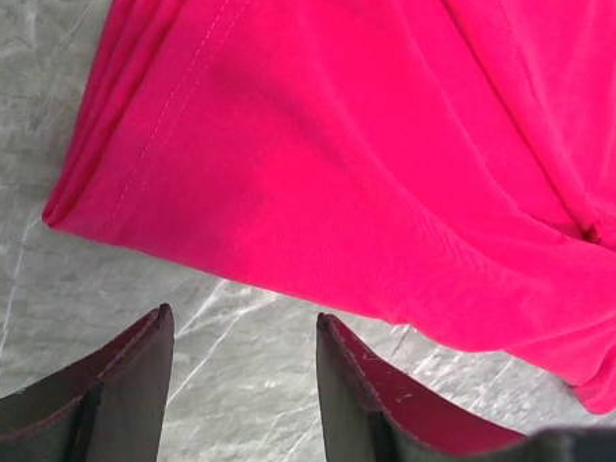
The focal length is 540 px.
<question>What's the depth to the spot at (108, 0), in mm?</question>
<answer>154 millimetres</answer>
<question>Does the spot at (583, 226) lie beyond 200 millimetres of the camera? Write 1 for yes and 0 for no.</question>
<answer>1</answer>
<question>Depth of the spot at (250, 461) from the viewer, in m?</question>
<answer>0.286 metres</answer>
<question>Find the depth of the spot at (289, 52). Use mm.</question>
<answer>190 millimetres</answer>
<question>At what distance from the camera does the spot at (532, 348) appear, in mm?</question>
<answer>405 millimetres</answer>
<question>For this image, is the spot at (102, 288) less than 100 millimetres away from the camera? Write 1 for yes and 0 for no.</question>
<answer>0</answer>
